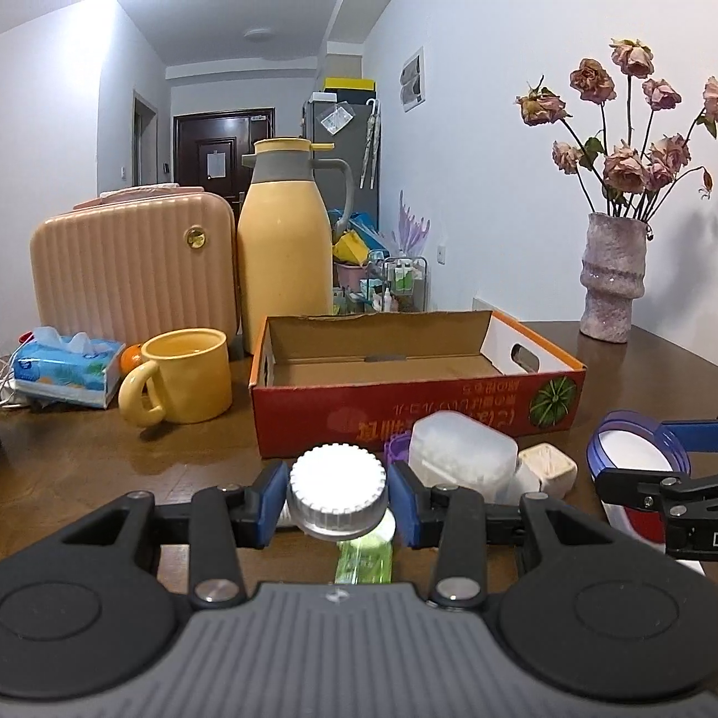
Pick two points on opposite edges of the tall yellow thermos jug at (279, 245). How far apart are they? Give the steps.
Physical size ≈ 13.1 cm
Endpoints: (238, 242), (331, 249)
Size in the image = √((331 - 238)² + (249 - 242)²) = 93 px
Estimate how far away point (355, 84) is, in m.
2.681
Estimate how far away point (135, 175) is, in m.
3.102
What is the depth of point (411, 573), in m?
0.237
